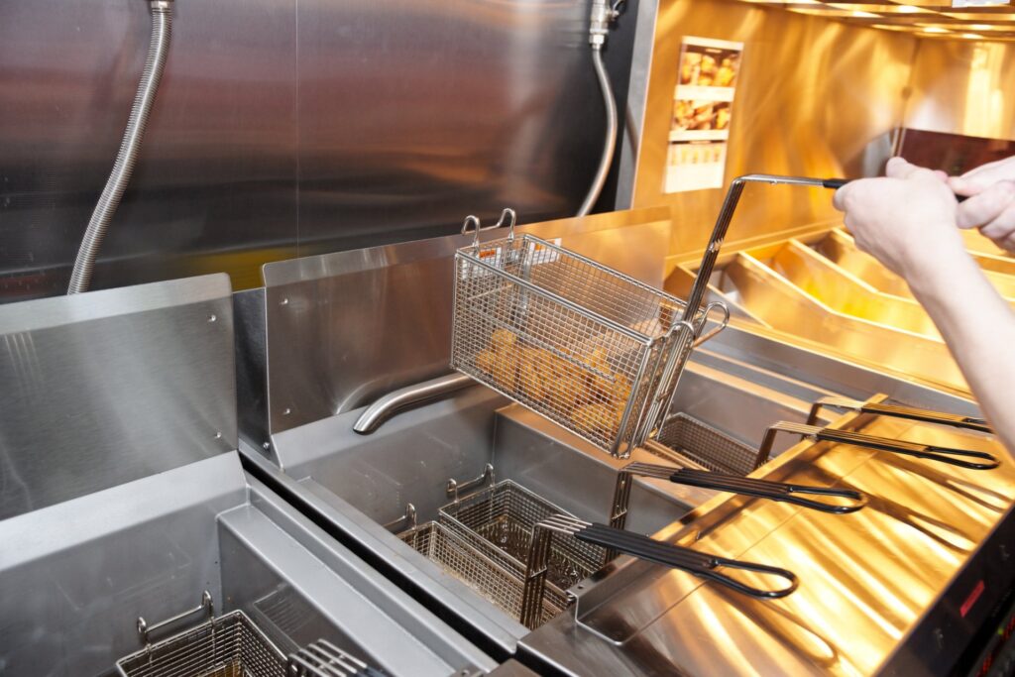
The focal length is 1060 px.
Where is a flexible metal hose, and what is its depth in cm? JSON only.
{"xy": [610, 132], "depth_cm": 172.2}
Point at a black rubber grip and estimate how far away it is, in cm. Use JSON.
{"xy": [686, 560], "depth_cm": 97.4}
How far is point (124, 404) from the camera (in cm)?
106.8
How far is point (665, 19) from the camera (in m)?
1.70
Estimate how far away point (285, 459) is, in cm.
122.2
